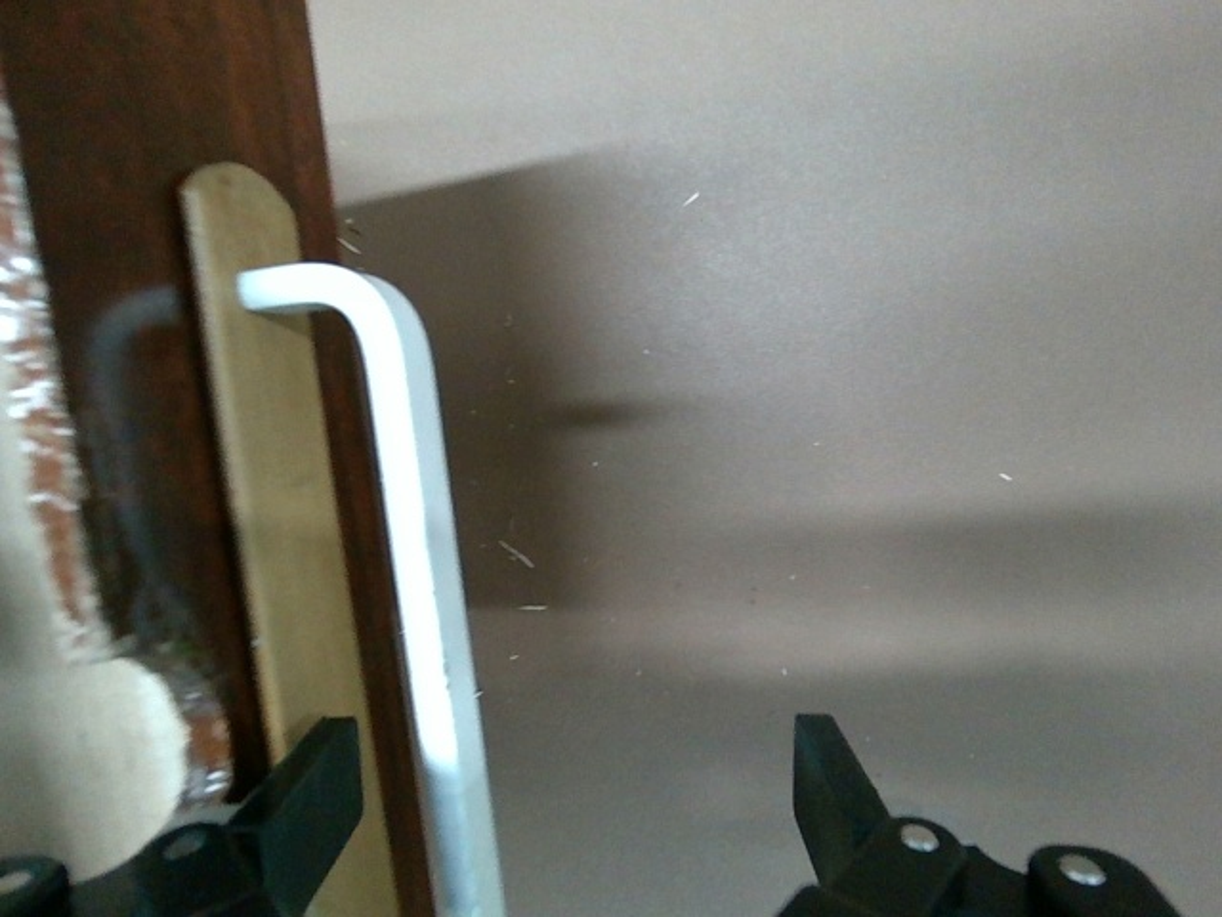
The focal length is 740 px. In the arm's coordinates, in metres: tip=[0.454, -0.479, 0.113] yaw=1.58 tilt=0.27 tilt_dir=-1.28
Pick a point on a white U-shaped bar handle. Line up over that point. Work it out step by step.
White U-shaped bar handle: pixel (464, 864)
Spot straight below the gripper: (673, 576)
Gap right in the picture ≈ -0.011 m
Gap up in the picture ≈ -0.009 m
Picture right, in the arm's axes = (cos(yaw), sin(yaw)) = (cos(1.58), sin(1.58)) = (-0.009, 1.000)
Picture up, in the arm's axes = (-sin(yaw), cos(yaw)) = (-1.000, -0.009)
Move = gap right × picture right + gap up × picture up = -0.011 × (-0.009, 1.000) + (-0.009) × (-1.000, -0.009) = (0.009, -0.011) m
Target = tip + move = (0.454, -0.479) + (0.009, -0.011) = (0.463, -0.490) m
Distance to move = √(0.009² + (-0.011)²) = 0.014 m
Lined up before moving (within 0.02 m)? 0.014 < 0.02, so yes
